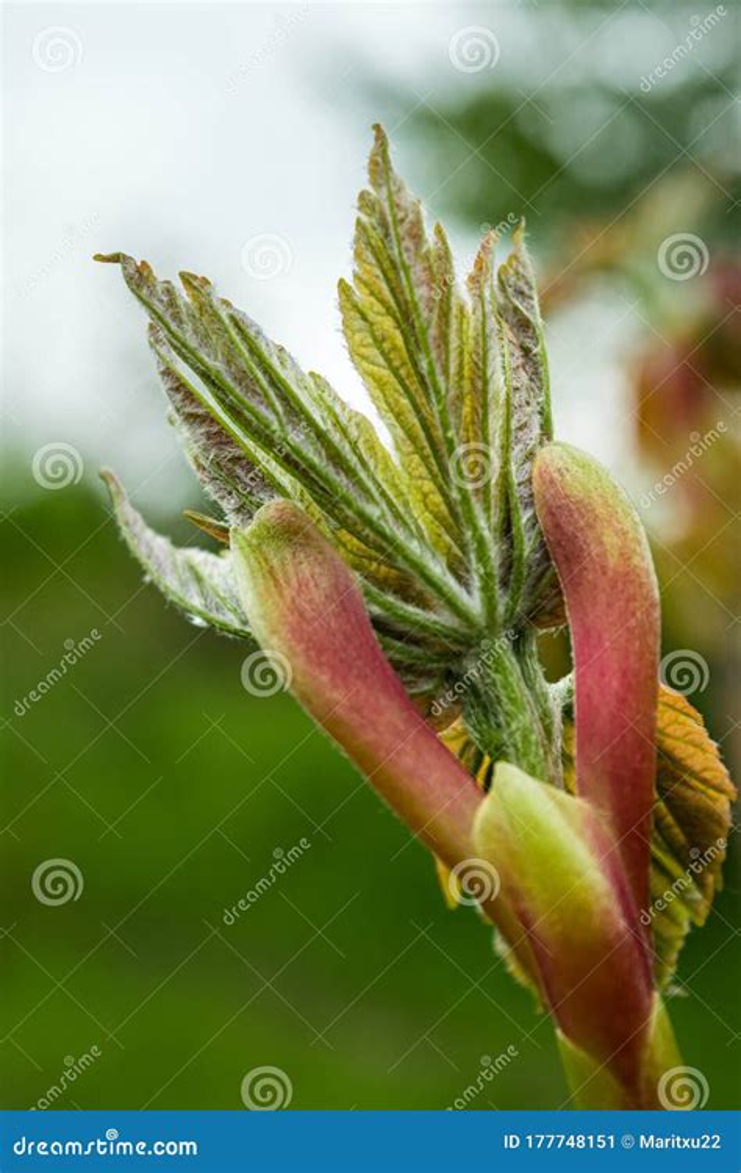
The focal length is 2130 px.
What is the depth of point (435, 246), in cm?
14.3
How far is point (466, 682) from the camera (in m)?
0.145
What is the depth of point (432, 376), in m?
0.145
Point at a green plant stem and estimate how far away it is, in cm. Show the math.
Position in the image: (513, 707)
Edges: (491, 640), (544, 781)
Size in the image = sqrt((544 - 491)^2 + (781 - 640)^2) = 151 px
Physical size: about 1.0 cm
Depth = focal length * physical size / size in the image = 2130 * 1.0 / 151 = 14.1 cm
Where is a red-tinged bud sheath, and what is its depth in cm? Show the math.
Position in the image: (608, 645)
Edges: (577, 451), (646, 907)
Size in the image = sqrt((646 - 577)^2 + (907 - 451)^2) = 461 px
Physical size: about 3.0 cm
Depth = focal length * physical size / size in the image = 2130 * 3.0 / 461 = 13.9 cm
